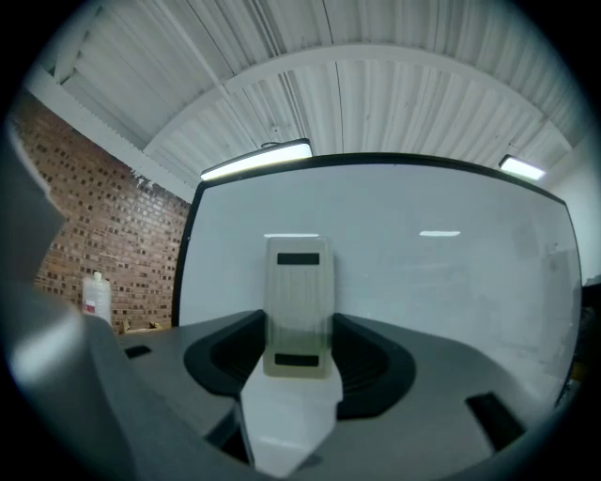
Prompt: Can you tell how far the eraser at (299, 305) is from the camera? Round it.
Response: 9 cm.

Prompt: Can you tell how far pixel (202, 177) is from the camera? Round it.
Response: 127 cm.

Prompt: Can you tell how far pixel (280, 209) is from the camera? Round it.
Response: 15 cm.

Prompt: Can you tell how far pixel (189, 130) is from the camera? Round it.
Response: 107 cm.

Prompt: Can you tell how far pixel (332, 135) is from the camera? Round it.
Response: 125 cm.

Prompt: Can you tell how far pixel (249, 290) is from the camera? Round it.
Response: 13 cm.

